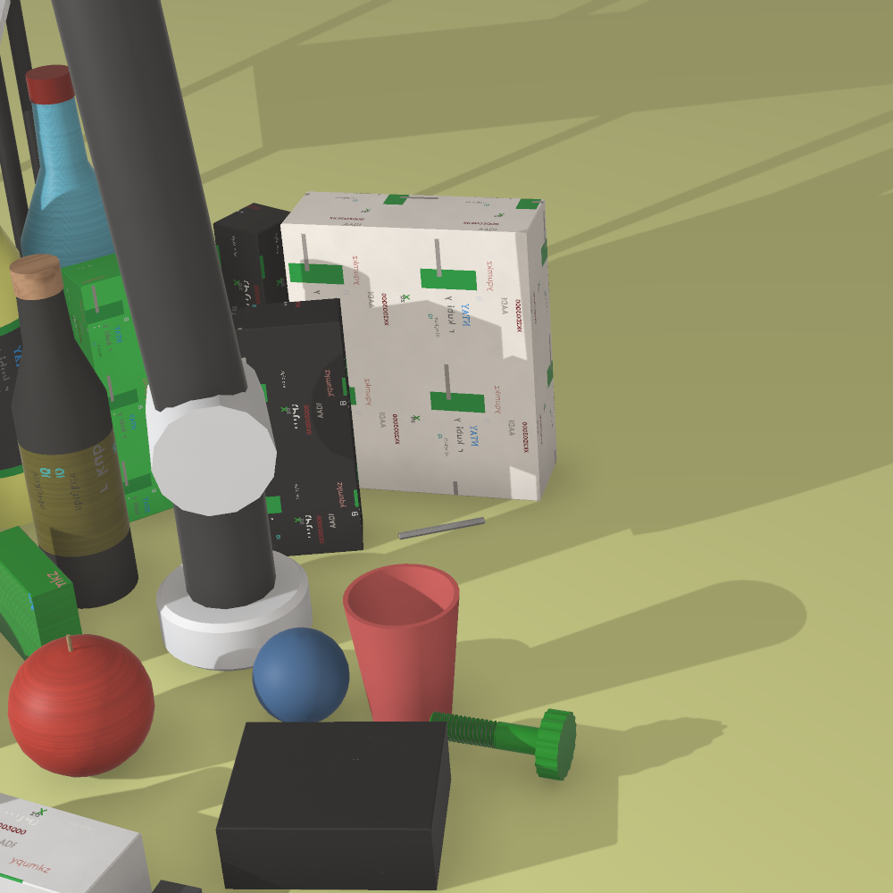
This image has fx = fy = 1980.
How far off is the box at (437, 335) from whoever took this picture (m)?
about 1.32 meters

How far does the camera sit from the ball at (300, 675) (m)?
about 1.13 meters

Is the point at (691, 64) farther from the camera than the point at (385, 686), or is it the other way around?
the point at (691, 64)

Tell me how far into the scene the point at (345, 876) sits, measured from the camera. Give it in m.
about 1.03 meters

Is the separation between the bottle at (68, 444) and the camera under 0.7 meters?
no

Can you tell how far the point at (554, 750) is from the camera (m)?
about 1.08 meters

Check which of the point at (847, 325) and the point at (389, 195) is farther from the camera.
the point at (847, 325)

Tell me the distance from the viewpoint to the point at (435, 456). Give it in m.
about 1.37 meters

